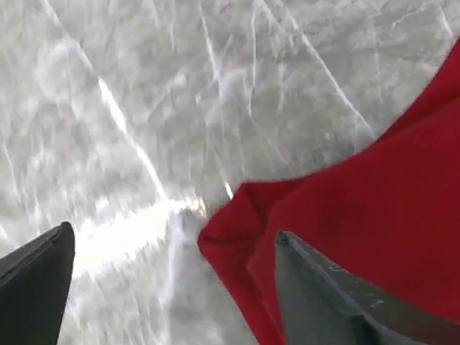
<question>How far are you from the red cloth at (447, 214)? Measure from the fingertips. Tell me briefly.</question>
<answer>14.8 cm.</answer>
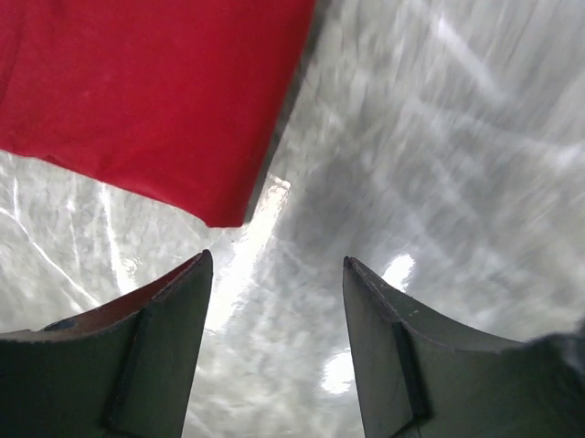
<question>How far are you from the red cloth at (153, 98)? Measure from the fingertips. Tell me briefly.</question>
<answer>14.1 cm.</answer>
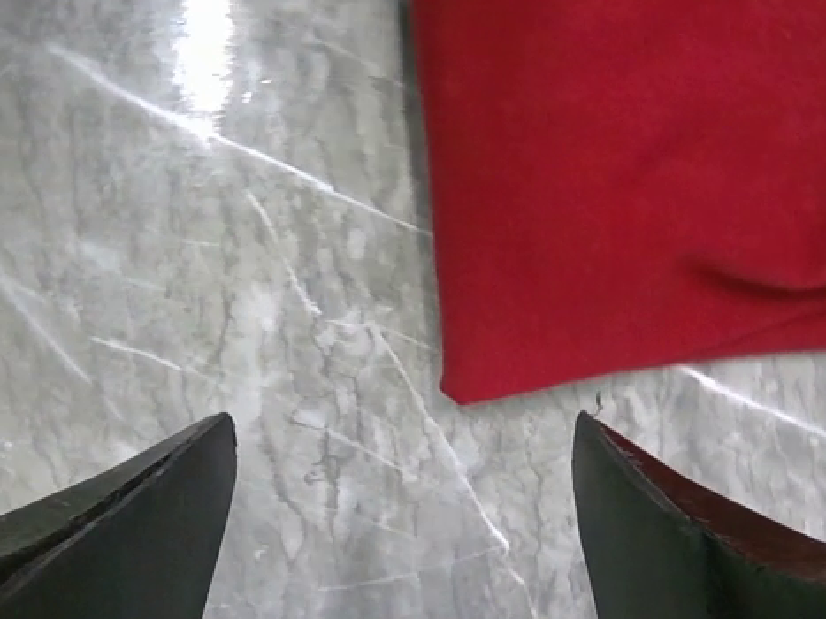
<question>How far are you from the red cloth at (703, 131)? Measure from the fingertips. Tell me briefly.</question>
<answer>14.8 cm.</answer>
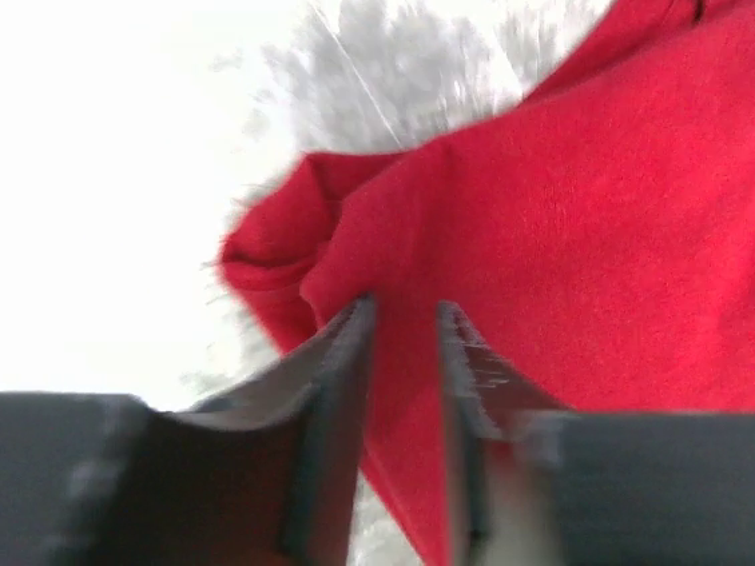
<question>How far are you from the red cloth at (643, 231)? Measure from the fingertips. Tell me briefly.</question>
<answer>10.0 cm.</answer>
